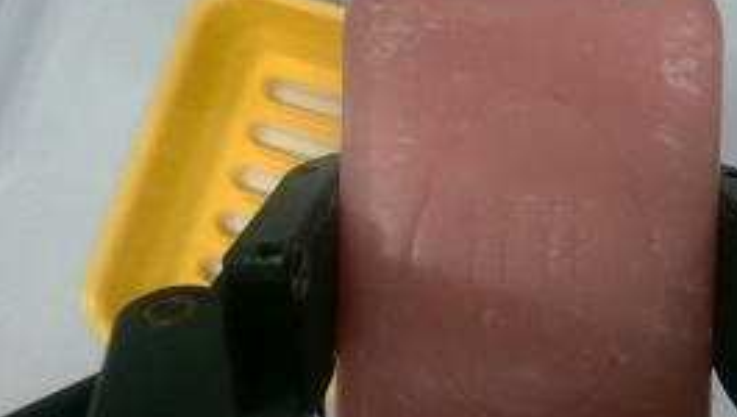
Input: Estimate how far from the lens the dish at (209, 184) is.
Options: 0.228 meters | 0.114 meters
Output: 0.228 meters
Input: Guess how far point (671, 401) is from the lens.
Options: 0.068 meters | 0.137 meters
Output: 0.068 meters
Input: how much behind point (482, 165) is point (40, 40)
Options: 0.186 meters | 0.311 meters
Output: 0.186 meters
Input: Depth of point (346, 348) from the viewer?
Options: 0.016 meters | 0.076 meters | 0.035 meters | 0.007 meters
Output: 0.076 meters
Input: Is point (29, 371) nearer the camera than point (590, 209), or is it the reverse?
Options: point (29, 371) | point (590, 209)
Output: point (590, 209)
